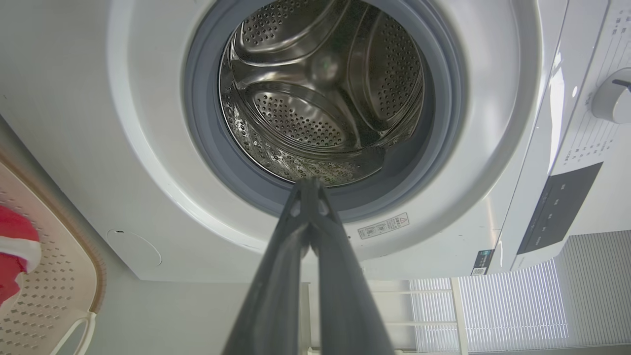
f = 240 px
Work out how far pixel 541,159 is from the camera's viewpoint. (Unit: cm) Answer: 29.2 cm
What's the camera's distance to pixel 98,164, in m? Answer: 0.359 m
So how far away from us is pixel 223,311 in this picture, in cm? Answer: 86.8 cm
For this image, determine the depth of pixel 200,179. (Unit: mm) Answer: 380 mm
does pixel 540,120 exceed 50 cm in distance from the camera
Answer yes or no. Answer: no
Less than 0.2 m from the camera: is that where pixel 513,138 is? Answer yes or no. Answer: no
